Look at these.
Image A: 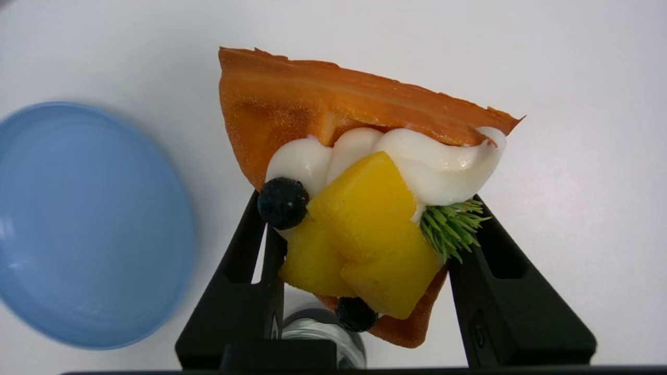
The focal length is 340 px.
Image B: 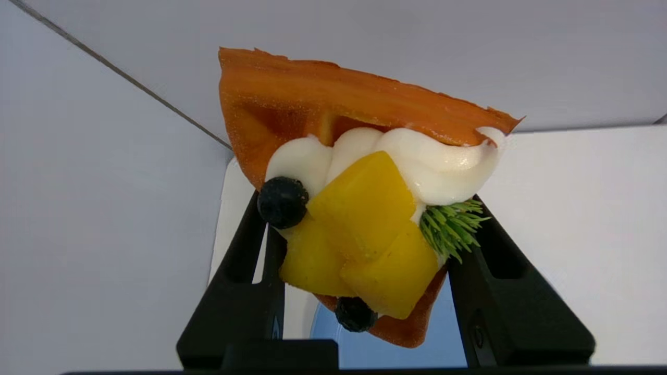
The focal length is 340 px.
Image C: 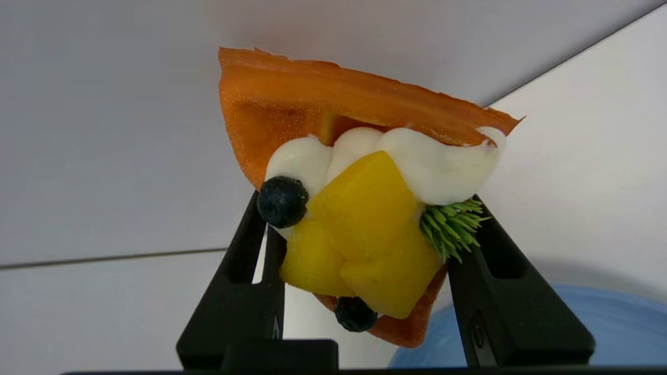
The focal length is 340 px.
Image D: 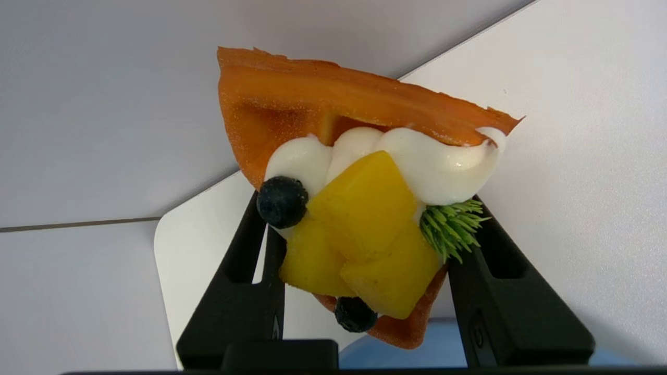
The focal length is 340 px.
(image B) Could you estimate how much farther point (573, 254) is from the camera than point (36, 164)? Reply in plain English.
by 0.068 m
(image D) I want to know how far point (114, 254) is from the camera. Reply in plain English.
0.261 m or so.
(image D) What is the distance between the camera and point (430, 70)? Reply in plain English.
I'd say 0.164 m.
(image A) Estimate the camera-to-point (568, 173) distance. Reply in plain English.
0.225 m, roughly.
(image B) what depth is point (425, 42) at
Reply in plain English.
Close to 0.210 m.
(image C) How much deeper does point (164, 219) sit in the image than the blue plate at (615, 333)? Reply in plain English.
Around 0.081 m deeper.
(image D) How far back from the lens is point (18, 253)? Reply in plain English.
Looks like 0.216 m.
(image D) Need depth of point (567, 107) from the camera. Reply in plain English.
Around 0.135 m.
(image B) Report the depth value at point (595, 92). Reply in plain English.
Point (595, 92) sits about 0.247 m away.
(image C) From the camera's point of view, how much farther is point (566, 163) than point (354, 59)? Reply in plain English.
About 0.035 m further away.
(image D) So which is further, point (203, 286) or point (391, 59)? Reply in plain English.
point (203, 286)
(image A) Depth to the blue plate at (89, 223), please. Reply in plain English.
About 0.282 m.
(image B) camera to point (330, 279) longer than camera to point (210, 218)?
No.
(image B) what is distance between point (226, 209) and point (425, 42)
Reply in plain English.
Somewhere around 0.272 m.
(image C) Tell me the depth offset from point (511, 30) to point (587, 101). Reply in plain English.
Approximately 0.022 m.
